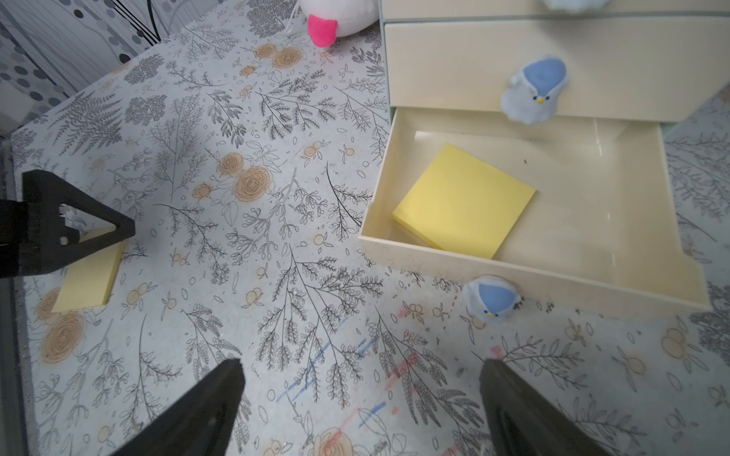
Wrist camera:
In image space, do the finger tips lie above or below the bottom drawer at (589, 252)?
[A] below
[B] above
A
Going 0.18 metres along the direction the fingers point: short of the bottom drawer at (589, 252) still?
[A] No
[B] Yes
A
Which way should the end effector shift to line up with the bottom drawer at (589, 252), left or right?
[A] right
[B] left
A
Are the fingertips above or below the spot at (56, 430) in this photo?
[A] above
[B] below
A
